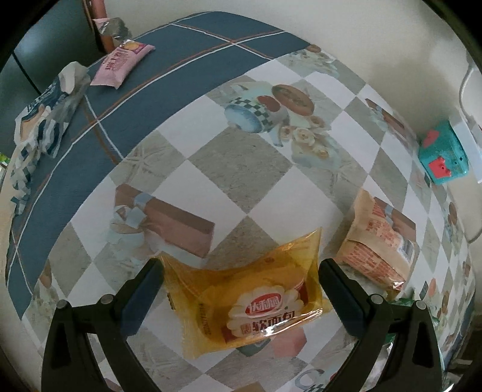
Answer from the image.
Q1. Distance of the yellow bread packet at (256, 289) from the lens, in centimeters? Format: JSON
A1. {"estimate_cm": 9.0}

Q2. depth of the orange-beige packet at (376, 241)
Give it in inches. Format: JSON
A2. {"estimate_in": 4.6}

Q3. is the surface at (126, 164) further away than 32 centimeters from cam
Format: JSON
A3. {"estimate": false}

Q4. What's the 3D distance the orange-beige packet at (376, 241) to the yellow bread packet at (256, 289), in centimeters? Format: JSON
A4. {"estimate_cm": 10.6}

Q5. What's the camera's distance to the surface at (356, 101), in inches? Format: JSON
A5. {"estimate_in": 7.9}

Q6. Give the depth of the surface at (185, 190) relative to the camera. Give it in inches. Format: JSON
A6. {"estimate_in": 5.7}

